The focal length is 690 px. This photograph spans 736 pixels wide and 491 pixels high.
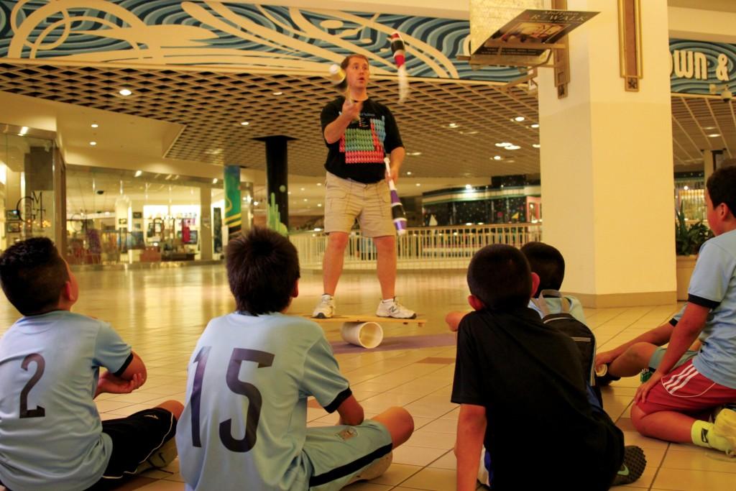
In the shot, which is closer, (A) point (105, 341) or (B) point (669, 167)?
(A) point (105, 341)

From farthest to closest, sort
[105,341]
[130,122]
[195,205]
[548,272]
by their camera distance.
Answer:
[195,205] → [130,122] → [548,272] → [105,341]

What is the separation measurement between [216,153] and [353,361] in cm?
1526

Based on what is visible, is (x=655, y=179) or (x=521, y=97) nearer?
(x=655, y=179)

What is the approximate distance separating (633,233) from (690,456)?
4.66m

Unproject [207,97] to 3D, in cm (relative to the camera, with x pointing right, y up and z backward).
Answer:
(-267, 246, -1143)

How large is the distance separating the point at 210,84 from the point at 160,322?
5128mm

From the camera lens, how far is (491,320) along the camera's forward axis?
5.31 feet

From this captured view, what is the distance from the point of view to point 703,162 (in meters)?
22.6

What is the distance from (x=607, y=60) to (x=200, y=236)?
2212 centimetres

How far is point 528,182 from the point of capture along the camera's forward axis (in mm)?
27922

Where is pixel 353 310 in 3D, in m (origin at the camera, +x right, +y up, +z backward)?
(-0.15, -0.67, -7.04)

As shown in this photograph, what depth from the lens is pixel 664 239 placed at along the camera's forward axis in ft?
21.5

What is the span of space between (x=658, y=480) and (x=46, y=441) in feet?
5.43

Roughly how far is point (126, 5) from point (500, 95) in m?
6.21

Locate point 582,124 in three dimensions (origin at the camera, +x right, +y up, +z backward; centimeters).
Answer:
(203, 114, -652)

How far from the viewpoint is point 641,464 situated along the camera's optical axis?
195 centimetres

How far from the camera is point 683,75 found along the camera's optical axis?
1164 centimetres

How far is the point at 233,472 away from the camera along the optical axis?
153 centimetres

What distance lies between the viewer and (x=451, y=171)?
24.0 metres

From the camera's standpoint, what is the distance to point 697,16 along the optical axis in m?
11.2

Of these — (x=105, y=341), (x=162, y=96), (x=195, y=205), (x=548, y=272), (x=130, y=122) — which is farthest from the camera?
(x=195, y=205)

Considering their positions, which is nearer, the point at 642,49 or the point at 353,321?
the point at 353,321
